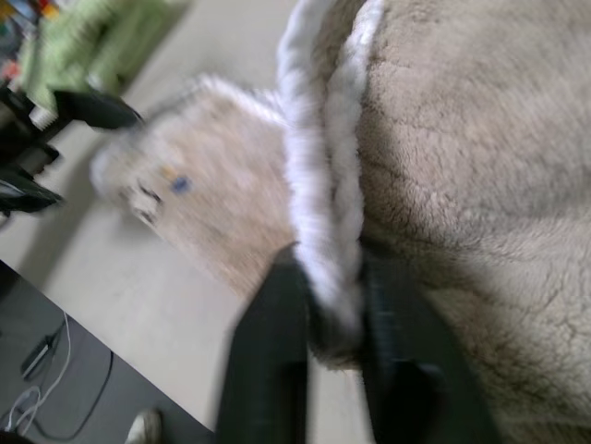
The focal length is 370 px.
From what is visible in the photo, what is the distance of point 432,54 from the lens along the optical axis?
0.275ft

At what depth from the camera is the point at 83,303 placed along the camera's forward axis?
0.234 metres

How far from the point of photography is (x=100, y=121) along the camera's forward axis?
9.69 inches

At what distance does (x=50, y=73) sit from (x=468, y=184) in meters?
0.398

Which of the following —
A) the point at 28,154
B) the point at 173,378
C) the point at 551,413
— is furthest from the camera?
the point at 28,154

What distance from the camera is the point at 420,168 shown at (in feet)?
0.276

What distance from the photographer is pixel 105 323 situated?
0.214 metres

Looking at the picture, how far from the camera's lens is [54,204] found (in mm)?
194

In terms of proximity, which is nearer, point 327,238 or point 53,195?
point 327,238

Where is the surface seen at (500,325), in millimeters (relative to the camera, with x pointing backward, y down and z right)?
(-77, 22, 44)

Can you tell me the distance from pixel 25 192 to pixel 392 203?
0.199m

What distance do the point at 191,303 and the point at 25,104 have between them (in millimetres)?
194

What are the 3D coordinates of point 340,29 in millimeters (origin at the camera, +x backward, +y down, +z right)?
(-87, -46, 12)

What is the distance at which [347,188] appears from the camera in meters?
0.076

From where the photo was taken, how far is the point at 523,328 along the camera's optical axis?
0.074 m

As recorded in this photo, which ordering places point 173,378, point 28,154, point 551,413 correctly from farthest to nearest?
point 28,154 > point 173,378 > point 551,413

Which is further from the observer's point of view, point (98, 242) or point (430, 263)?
point (98, 242)

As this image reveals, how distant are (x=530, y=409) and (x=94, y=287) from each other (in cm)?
24.1

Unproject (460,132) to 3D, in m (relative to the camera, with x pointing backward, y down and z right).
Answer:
(-0.079, -0.019, 0.037)

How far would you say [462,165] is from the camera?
78 millimetres

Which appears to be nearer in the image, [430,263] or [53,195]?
[430,263]

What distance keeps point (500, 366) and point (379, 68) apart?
7.2cm

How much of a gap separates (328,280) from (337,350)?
0.51 inches
